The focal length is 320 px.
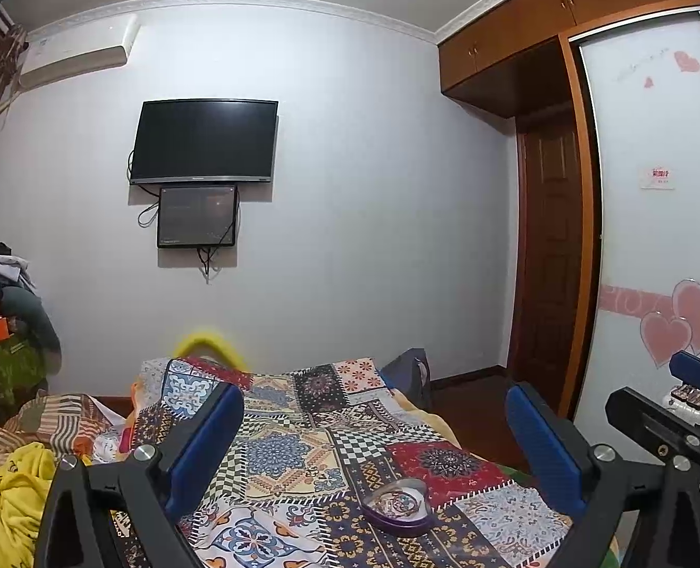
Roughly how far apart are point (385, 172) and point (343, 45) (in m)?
0.88

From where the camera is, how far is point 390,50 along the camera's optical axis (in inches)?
64.71

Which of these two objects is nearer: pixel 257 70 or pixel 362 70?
pixel 257 70

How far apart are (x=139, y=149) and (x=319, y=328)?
4.360 ft

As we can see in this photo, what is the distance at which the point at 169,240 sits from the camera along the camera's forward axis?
1308 mm

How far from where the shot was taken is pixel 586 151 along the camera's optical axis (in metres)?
0.93

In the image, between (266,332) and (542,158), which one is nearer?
(266,332)

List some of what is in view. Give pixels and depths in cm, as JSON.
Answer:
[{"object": "patchwork bedspread", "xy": [290, 458], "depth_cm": 49.7}, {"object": "purple heart-shaped jewelry box", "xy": [400, 506], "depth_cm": 36.1}]

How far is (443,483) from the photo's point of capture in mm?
416

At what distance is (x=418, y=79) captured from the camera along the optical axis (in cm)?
173.9

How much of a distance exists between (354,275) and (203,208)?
864 millimetres

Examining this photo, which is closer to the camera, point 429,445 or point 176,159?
point 429,445

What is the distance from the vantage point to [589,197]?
94.3 cm

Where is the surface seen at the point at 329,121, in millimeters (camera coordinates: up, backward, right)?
(887, -1582, -125)

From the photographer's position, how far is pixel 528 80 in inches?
54.35

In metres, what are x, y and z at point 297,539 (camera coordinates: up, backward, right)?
(-0.339, -0.321, -0.079)

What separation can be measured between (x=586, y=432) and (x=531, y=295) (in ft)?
3.82

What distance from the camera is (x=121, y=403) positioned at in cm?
77.5
